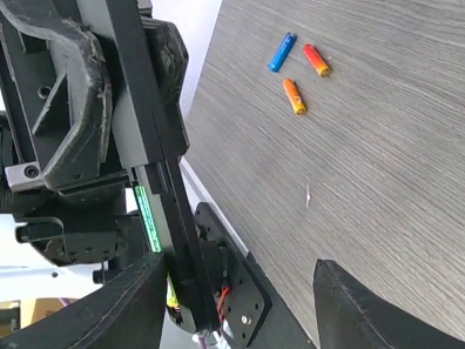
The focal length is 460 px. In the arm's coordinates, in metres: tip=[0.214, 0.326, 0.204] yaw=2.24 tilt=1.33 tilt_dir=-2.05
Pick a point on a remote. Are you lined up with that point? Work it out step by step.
Remote: pixel (132, 103)
Where the gripper would land if lowered vertically: (239, 264)
Error right in the picture ≈ 0.012 m (as if seen from straight overhead; perspective puts the point's pixel left of the landing spot)
Error up in the picture ≈ 0.041 m
Picture right, in the arm's axes = (cos(yaw), sin(yaw)) = (cos(2.24), sin(2.24)) = (-0.620, 0.784)
Picture up, in the arm's axes = (-sin(yaw), cos(yaw)) = (-0.784, -0.620)
Move = error right × picture right + error up × picture up = 0.012 × (-0.620, 0.784) + 0.041 × (-0.784, -0.620) = (-0.040, -0.016) m
New position = tip + move = (0.214, 0.326) + (-0.040, -0.016) = (0.174, 0.310) m
Length of the move = √((-0.040)² + (-0.016)²) = 0.043 m
Lined up (within 0.02 m)? 0.043 ≥ 0.02, so no
